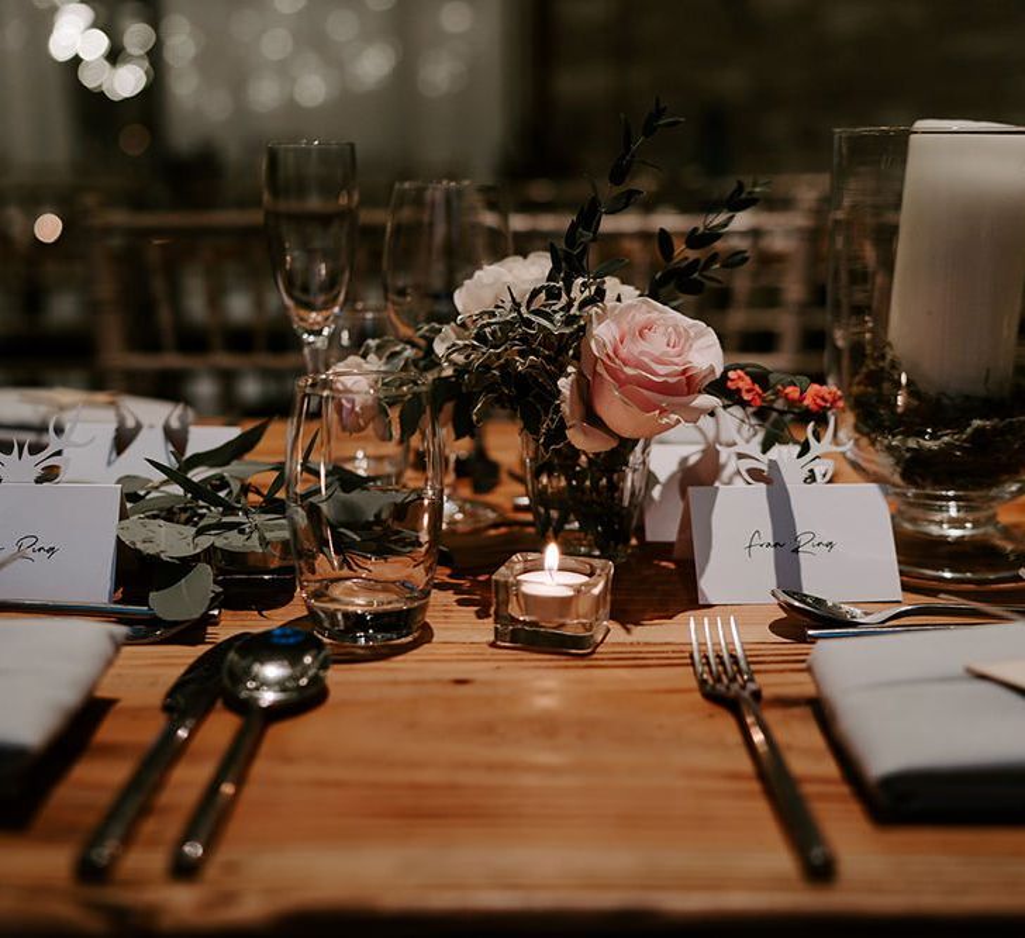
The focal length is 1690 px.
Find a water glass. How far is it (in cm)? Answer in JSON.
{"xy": [365, 503], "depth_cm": 76.2}
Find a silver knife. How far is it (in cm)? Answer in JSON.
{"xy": [156, 757], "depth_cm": 64.4}
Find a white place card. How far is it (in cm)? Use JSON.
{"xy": [791, 542], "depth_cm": 83.5}
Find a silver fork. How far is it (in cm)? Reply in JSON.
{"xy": [761, 742], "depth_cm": 66.3}
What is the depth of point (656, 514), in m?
0.92
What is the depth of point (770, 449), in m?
0.87
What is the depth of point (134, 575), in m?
0.85
